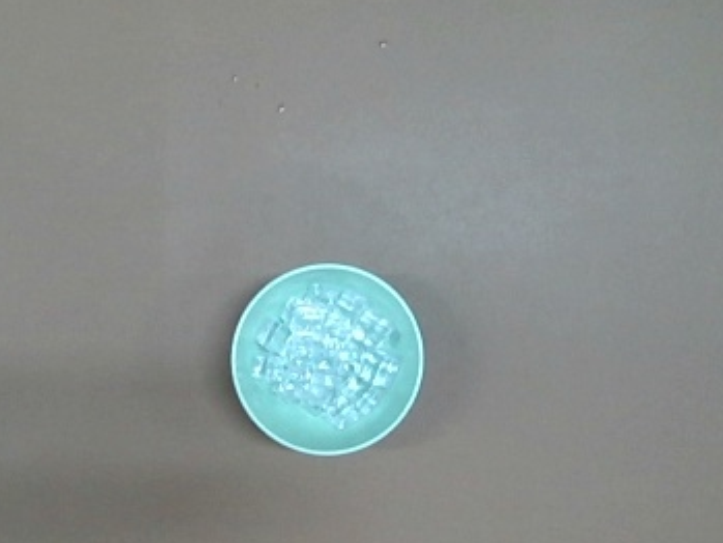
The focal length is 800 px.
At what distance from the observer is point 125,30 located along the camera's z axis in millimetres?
596

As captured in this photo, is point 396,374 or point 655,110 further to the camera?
point 655,110

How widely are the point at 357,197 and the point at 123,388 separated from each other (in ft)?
0.75

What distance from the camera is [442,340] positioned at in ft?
2.02

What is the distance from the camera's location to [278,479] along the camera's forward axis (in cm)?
60.6

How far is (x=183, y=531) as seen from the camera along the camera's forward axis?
0.60 metres

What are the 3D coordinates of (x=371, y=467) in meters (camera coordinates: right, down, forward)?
(0.008, 0.152, 0.612)

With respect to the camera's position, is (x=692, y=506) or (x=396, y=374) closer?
(x=396, y=374)

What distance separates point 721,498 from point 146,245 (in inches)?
19.31

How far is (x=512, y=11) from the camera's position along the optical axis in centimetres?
61.9

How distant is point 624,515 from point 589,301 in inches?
6.77

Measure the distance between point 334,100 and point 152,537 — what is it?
36.1cm

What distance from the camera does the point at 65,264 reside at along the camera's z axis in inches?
23.35

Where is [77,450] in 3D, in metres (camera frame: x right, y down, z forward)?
(-0.219, 0.137, 0.594)

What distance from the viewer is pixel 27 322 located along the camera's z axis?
591 millimetres

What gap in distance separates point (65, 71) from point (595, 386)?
1.521ft

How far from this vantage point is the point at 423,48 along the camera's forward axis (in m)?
0.61

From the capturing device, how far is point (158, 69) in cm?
59.8

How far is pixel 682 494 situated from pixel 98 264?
1.600ft

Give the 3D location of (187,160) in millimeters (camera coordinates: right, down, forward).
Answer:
(-130, -81, 600)

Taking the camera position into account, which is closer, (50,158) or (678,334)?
(50,158)
